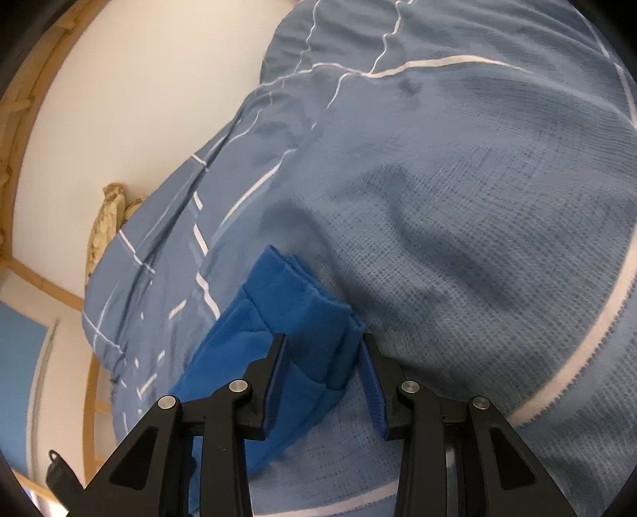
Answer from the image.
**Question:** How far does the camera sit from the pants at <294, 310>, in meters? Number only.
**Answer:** 0.129

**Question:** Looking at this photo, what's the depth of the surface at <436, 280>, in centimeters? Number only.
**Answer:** 9.2

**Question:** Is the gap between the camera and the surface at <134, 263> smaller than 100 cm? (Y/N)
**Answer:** Y

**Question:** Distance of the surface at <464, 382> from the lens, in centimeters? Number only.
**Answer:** 7.1

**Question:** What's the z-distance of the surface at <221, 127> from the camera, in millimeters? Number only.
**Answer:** 746

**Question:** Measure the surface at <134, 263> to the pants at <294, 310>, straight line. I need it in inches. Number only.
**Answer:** 27.4

